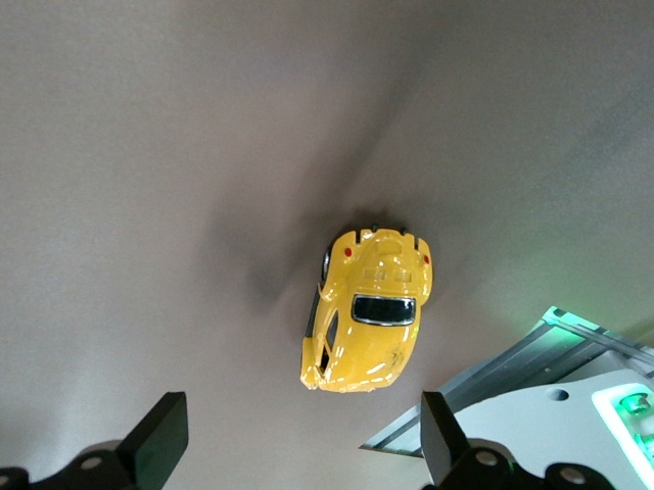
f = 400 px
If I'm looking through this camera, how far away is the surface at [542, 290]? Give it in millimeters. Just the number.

202

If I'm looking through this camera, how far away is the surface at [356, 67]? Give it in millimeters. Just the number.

125

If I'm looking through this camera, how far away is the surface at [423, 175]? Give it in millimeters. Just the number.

153

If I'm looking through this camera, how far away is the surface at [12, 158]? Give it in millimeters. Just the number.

138

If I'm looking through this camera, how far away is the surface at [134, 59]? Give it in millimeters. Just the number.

120

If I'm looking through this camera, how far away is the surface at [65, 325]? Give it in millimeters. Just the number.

198

